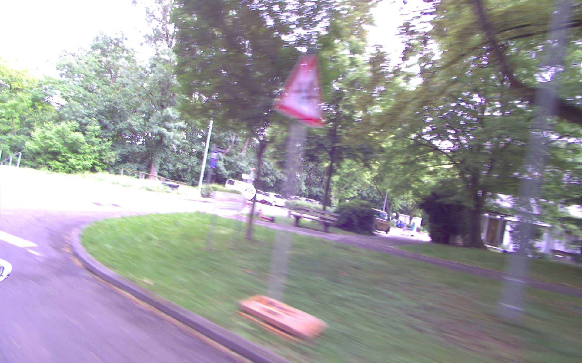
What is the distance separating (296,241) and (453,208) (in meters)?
17.1

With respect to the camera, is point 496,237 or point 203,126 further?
point 496,237

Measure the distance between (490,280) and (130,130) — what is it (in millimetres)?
31351

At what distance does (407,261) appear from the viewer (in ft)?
27.6

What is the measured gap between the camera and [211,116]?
8955 millimetres

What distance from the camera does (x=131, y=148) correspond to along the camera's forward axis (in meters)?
28.9

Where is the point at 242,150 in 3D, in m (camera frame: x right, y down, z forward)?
(-6.69, -5.12, 40.55)

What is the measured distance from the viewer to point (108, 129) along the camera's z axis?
102ft

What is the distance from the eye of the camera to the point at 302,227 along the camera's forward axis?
14.0 meters

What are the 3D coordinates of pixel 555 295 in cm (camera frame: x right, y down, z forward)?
(594, 229, 675)

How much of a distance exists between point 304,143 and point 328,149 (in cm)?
277

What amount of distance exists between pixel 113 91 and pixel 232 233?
26.8 m

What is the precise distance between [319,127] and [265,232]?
6700mm

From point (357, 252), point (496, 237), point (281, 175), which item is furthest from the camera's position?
point (281, 175)

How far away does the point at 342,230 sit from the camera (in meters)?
15.4

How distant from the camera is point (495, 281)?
7.42m

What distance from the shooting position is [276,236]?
31.0 ft

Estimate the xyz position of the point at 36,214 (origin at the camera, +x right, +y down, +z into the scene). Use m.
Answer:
(-6.34, 0.60, 7.43)

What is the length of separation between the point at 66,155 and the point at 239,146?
2423 cm

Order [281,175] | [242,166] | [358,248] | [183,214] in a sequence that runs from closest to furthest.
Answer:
[358,248]
[183,214]
[242,166]
[281,175]

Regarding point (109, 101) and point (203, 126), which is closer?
point (203, 126)

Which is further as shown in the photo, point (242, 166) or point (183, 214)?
point (242, 166)

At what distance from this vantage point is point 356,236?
1412 centimetres
